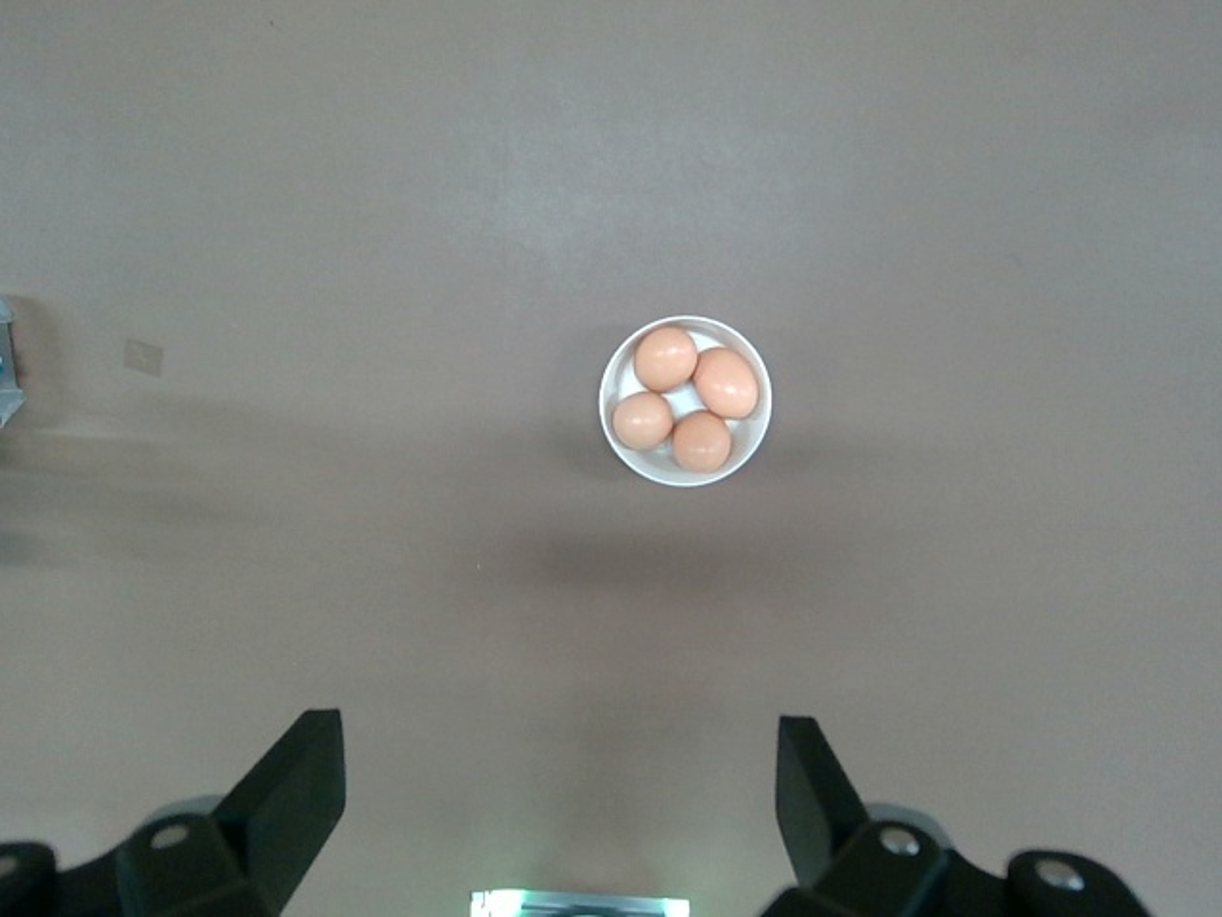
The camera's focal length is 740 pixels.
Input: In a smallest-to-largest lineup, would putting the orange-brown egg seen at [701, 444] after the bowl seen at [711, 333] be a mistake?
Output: Yes.
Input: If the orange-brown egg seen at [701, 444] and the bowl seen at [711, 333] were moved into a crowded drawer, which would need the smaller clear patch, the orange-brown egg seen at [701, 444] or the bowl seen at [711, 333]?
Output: The orange-brown egg.
